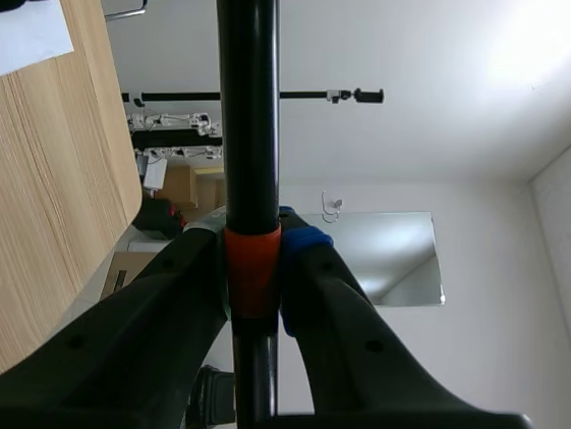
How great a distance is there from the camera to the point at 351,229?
2621mm

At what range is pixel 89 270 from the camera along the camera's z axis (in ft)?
1.620

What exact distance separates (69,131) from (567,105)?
86.84 inches

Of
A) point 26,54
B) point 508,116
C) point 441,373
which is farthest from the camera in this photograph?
point 441,373

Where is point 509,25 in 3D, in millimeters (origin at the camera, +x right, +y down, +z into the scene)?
(854, -719, 1466)

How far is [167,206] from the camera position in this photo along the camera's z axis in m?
2.194

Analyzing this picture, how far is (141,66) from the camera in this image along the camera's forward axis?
168.3cm

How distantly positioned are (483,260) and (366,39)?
1633 mm

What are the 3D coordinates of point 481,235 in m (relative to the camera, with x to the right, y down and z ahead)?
(1.263, 0.138, 2.520)

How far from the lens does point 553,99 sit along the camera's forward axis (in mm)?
1842

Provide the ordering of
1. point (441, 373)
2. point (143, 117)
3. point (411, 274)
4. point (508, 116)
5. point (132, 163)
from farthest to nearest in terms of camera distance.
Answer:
point (411, 274) → point (441, 373) → point (508, 116) → point (143, 117) → point (132, 163)

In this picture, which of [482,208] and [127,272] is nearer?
[127,272]

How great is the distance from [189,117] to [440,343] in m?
1.879

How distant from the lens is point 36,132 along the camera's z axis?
397mm

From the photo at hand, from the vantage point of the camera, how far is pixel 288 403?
7.299 feet

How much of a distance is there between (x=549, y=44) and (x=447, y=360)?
171.4cm

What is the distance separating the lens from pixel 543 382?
2209 millimetres

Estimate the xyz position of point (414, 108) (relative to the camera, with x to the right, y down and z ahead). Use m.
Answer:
(0.641, -0.525, 1.945)

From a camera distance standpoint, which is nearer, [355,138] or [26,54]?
[26,54]

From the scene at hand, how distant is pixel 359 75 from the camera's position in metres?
1.744

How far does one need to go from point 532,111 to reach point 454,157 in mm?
510

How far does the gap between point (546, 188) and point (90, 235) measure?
2713 mm
